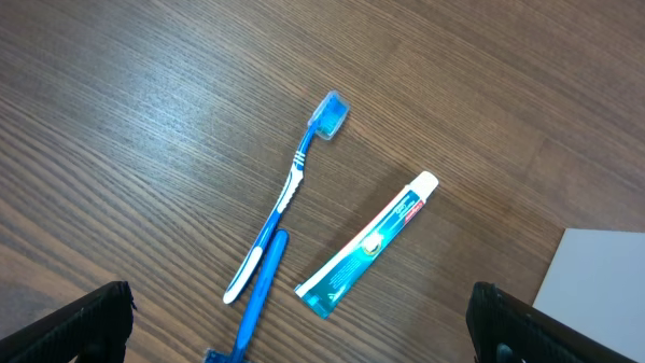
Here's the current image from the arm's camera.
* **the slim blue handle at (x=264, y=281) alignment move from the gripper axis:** left: 2.8cm, then down: 11.6cm
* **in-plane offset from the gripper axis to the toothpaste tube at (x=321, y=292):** right: 1.6cm, then down: 13.0cm
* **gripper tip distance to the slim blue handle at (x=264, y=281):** 17.7cm
